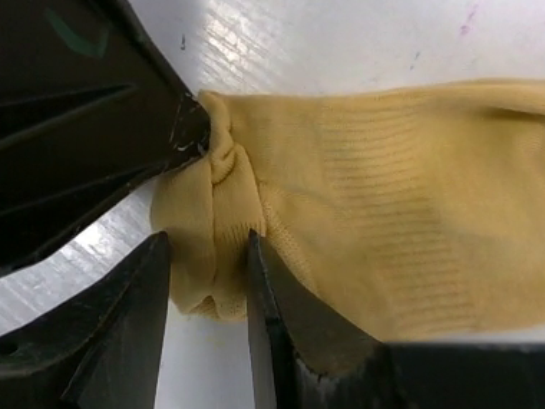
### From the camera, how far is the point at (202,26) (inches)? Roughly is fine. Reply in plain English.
Looking through the camera, the point at (202,26) is about 6 inches away.

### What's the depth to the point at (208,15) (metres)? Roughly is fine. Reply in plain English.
In camera coordinates, the point at (208,15) has a depth of 0.16 metres.

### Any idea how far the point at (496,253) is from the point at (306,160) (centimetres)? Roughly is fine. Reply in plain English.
Straight-line distance, the point at (496,253) to the point at (306,160): 6 centimetres.

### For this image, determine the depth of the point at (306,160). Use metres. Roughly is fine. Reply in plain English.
Looking through the camera, the point at (306,160) is about 0.16 metres away.

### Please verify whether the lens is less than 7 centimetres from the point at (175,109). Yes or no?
no

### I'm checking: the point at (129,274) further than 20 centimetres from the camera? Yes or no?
no

